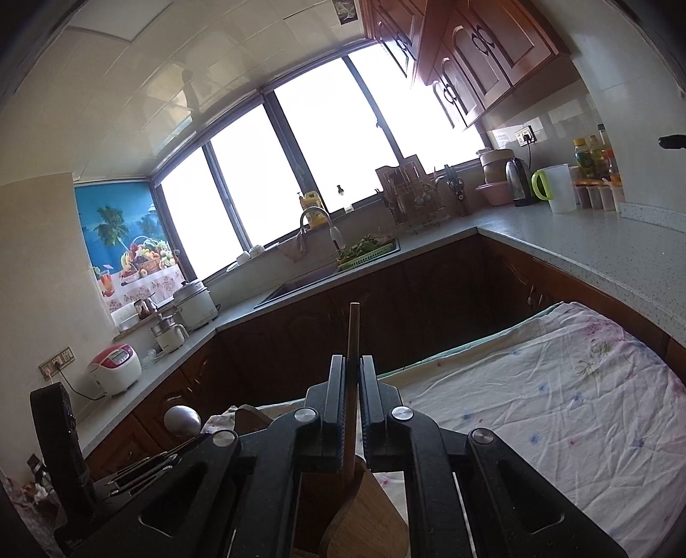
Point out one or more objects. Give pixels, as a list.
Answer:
- thin wooden chopstick (353, 335)

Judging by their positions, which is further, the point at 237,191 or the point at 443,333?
the point at 237,191

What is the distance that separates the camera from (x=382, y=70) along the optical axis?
1.401m

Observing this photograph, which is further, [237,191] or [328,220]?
[237,191]

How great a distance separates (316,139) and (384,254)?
111.4cm

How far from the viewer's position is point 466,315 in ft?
3.689

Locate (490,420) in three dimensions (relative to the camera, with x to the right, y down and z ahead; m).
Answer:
(0.169, 0.149, 0.257)

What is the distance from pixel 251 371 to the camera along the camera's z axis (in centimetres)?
142.2

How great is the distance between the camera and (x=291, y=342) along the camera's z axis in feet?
4.300

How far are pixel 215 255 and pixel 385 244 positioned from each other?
5.076 feet

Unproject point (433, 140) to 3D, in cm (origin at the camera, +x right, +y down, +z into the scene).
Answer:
(58.1, -105.8, 152.9)

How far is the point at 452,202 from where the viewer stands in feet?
4.386

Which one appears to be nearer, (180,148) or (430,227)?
(430,227)

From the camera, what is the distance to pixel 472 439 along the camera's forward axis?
0.213 feet

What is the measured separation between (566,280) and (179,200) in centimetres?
264.9

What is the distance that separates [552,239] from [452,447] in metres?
0.679

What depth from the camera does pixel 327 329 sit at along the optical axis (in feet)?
4.127

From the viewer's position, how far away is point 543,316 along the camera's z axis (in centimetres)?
35.5
